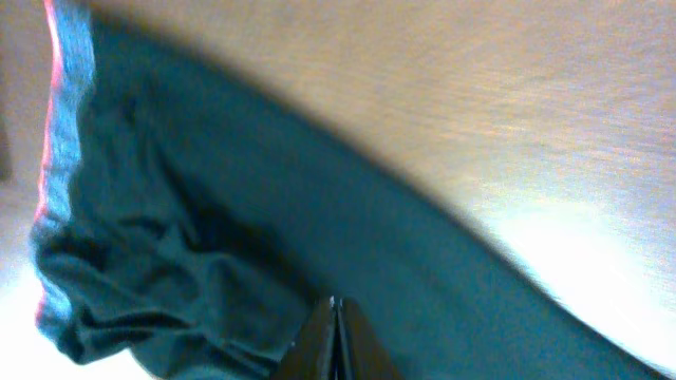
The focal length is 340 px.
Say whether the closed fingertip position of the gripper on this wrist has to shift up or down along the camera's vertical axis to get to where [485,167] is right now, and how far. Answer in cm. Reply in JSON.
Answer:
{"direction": "up", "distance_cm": 5.0}

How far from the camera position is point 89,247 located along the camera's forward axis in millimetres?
354

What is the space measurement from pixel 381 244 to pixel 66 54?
0.338 m

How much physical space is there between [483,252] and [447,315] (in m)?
0.060

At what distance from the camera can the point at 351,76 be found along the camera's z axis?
259mm

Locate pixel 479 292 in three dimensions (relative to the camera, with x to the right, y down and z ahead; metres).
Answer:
(0.113, 0.082, 0.267)

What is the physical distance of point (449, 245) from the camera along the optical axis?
0.265 meters

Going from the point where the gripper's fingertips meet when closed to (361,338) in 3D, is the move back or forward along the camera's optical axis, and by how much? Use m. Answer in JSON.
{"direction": "back", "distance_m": 0.025}

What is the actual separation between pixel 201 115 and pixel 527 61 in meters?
0.256

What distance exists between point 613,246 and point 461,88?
154 millimetres

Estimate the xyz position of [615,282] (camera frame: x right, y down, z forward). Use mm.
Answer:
(200, 67, 242)

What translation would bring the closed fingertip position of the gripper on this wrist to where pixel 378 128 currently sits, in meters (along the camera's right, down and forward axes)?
(0.034, -0.081, 0.167)

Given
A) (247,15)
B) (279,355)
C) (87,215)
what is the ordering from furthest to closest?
(87,215) → (279,355) → (247,15)

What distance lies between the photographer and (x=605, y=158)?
0.749 feet

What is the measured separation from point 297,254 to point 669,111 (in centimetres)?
27.9

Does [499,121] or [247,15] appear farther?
[247,15]

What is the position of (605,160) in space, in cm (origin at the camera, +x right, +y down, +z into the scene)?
(18.3, -1.9, 22.9)

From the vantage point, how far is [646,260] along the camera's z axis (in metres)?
0.234

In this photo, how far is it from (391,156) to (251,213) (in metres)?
0.132

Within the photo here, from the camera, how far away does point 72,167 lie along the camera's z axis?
342mm

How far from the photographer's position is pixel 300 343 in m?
0.066

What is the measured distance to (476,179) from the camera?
0.251 m

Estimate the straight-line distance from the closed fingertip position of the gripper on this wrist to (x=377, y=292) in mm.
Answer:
203

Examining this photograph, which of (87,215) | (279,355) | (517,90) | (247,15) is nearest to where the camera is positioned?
(517,90)

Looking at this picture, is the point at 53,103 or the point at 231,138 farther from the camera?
the point at 53,103

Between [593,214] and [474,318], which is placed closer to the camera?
[593,214]

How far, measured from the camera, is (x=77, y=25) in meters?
0.307
